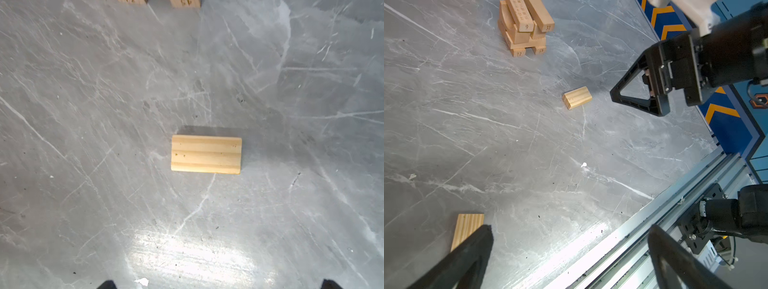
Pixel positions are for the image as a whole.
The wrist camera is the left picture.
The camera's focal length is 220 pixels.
Prompt: The grooved flat slab located at (206, 153) — depth?
a. 11.3 centimetres
b. 30.2 centimetres
c. 18.4 centimetres
Response: c. 18.4 centimetres

Prompt: how big is the grooved flat slab located at (206, 153) lengthwise
a. 5.9 centimetres
b. 2.5 centimetres
c. 3.8 centimetres
d. 9.2 centimetres
Response: a. 5.9 centimetres

